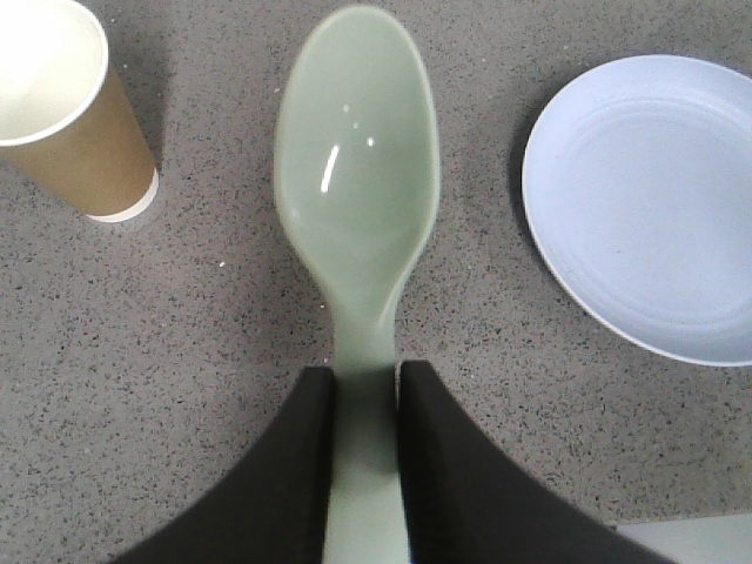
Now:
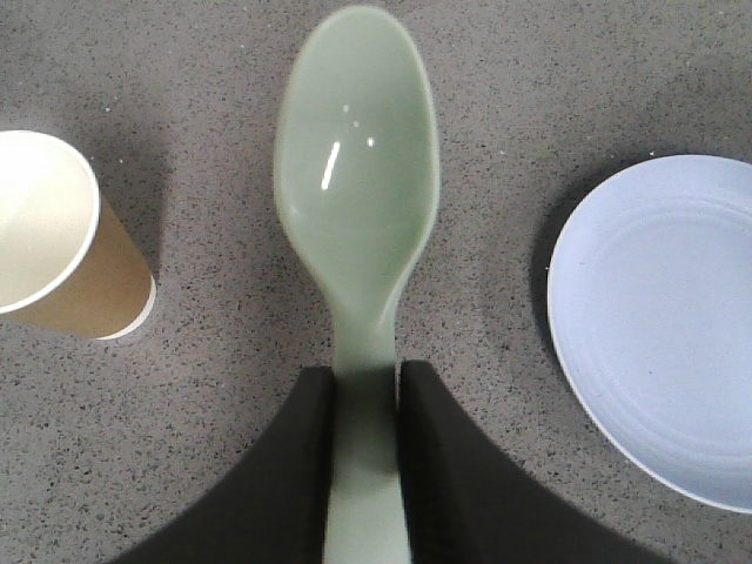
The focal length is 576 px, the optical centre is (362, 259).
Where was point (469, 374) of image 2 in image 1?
[450, 255]
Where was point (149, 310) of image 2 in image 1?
[152, 198]
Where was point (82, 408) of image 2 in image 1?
[91, 282]
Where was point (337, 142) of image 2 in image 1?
moved
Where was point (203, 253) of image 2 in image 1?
[202, 148]
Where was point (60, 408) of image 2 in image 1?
[70, 282]
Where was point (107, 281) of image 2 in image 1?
[114, 143]
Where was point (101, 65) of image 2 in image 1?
out of view
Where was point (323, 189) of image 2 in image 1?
moved
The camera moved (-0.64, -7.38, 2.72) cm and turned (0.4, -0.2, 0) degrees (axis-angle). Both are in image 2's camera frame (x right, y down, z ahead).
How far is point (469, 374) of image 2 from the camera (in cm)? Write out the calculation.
Match in image 1: (450, 255)
Lens distortion: small
With the camera's turn undone = (450, 255) rotated by (-0.4, 0.2, 0) degrees = (452, 259)
Parallax in y = 259 - 374 = -115 px
Pixels from centre = 259 - 259 = 0 px
Depth = (focal length * move down - pixels from centre * move ahead) / parallax = (576 * (-7.38) - 0 * 2.72) / (-115) = (-4250.88 - 0) / (-115) = -4250.88 / (-115) = 37.0 cm
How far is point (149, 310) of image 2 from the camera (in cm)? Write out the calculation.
Match in image 1: (152, 198)
Lens distortion: small
With the camera's turn undone = (152, 198) rotated by (-0.4, 0.2, 0) degrees = (154, 202)
Parallax in y = 202 - 310 = -108 px
Pixels from centre = 202 - 259 = -57 px
Depth = (focal length * move down - pixels from centre * move ahead) / parallax = (576 * (-7.38) - (-57) * 2.72) / (-108) = (-4250.88 - (-155.04)) / (-108) = -4095.84 / (-108) = 37.9 cm
